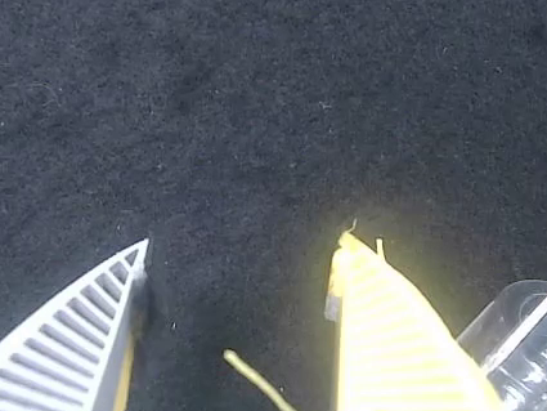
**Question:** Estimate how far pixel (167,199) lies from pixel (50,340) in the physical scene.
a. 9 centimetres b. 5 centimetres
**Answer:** a.

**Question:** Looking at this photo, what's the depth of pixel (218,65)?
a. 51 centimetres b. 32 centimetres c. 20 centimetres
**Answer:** c.

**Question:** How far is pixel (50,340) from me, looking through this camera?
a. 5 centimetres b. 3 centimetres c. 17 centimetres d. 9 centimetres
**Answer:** d.

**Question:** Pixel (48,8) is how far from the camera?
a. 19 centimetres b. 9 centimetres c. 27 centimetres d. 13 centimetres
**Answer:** a.

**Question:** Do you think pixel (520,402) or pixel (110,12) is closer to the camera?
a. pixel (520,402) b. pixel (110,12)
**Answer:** a.

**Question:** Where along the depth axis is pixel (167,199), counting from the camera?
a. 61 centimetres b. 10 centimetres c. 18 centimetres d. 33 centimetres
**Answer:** c.

